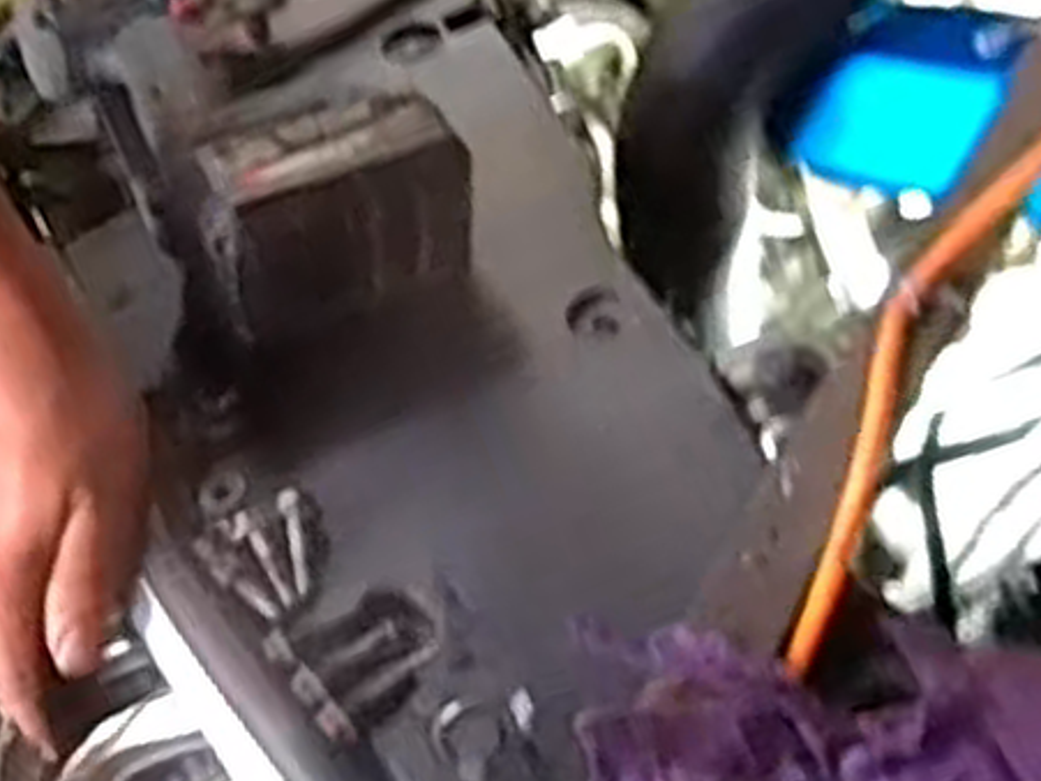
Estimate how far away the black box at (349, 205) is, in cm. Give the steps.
Opposite edges: (204, 244), (472, 191)
Real size ~ 11.0 cm
Size in pixels = sqrt((472 - 204)**2 + (244 - 191)**2) = 273 px
Focal length ~ 1680 px
Distance from the camera = focal length * real size / size in pixels = 1680 * 11.0 / 273 = 67.7 cm
